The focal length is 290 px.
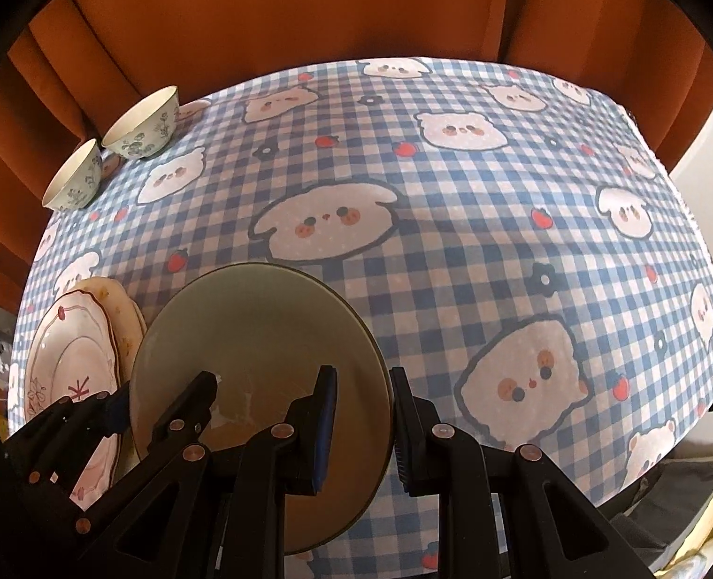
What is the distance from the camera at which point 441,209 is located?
0.722 feet

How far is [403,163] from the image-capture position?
24.5cm

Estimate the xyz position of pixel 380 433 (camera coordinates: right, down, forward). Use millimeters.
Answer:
(9, 52, 95)

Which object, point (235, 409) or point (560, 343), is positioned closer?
point (235, 409)

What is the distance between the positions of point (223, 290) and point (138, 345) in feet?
0.28

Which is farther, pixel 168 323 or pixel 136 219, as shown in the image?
pixel 136 219

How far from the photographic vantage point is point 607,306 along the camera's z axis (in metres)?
0.18

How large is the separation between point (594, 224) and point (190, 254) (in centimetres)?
38.2

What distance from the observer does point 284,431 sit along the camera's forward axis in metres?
0.07

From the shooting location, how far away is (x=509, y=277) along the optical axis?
0.631 ft

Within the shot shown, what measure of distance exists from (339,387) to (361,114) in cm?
29.4

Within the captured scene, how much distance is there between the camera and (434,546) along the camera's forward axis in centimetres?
12.1

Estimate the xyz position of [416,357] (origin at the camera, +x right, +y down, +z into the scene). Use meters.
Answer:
(0.037, 0.042, 0.174)

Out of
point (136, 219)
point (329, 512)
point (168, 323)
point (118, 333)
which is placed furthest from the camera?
point (136, 219)

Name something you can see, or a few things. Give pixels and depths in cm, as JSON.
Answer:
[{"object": "bowl", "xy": [264, 339], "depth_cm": 13.3}]

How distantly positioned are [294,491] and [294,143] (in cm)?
29.5

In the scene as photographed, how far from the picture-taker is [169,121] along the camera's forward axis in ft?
0.86

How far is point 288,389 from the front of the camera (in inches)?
5.16
